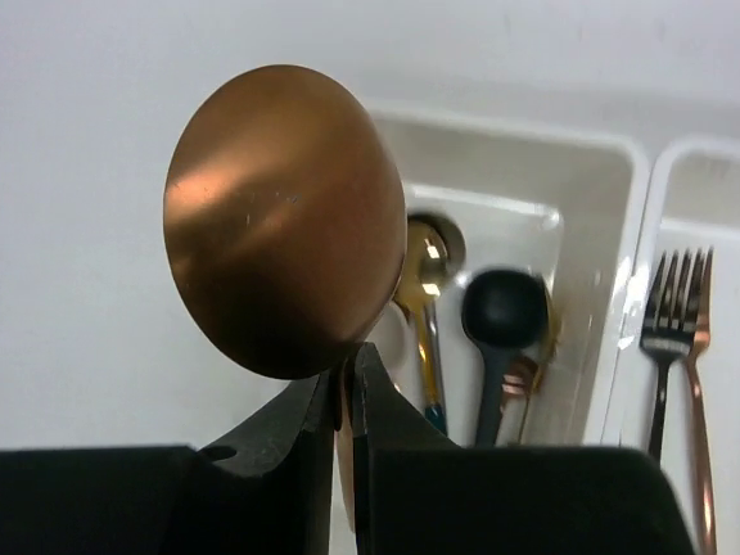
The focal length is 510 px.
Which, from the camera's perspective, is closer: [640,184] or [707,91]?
[640,184]

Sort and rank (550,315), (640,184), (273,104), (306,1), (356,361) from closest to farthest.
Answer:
(273,104), (356,361), (640,184), (550,315), (306,1)

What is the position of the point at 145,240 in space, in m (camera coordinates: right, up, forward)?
(-0.149, 0.024, 0.336)

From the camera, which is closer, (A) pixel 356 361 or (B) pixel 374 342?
(A) pixel 356 361

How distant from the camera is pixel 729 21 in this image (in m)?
0.293

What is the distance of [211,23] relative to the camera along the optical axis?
0.337 metres

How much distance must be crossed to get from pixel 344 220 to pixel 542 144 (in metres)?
0.157

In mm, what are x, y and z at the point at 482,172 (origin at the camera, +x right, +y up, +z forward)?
(59, 55, 269)

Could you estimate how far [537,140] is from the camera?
219mm

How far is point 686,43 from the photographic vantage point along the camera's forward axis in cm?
29.5

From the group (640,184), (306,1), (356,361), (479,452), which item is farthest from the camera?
(306,1)

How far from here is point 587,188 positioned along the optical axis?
246 millimetres

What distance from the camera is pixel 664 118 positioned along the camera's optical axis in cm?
29.5

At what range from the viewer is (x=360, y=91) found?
0.320 meters

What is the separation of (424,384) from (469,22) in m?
0.221

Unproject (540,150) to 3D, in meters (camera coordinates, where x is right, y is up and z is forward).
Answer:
(0.076, 0.057, 0.228)

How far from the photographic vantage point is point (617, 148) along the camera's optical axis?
0.690 ft

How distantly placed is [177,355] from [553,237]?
0.246 m

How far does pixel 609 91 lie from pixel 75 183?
349mm

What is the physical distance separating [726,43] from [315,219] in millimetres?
318

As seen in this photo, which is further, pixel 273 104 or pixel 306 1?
pixel 306 1

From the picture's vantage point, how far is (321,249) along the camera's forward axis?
0.306ft

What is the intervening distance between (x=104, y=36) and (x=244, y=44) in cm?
10.2
